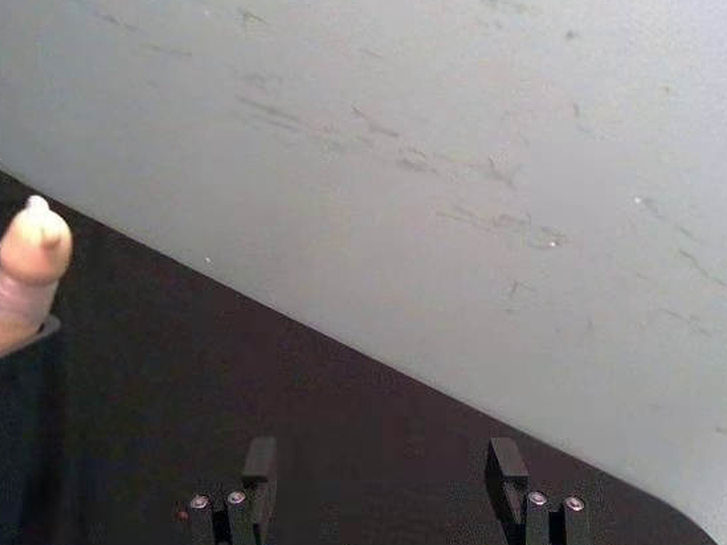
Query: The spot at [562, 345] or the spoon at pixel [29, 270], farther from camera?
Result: the spot at [562, 345]
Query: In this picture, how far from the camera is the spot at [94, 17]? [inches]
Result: 17.1 inches
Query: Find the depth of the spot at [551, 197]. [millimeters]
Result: 376 millimeters
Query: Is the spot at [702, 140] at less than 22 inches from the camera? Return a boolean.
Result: true
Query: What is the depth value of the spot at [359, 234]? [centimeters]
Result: 42.8 centimeters
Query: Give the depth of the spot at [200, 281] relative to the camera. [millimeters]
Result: 454 millimeters
